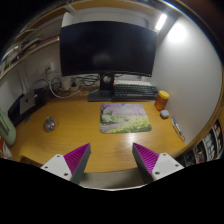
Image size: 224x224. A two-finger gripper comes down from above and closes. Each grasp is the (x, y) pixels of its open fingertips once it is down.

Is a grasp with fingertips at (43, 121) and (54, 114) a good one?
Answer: No

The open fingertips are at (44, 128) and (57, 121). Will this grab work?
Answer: Yes

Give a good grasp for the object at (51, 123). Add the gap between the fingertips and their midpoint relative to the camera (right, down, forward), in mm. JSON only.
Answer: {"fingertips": [[45, 128], [56, 121]], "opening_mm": 83, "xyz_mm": [-328, 70, 379]}

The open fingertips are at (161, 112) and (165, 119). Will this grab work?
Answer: Yes

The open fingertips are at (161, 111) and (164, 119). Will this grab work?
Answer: Yes

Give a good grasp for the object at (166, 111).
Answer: [[160, 112], [163, 119]]

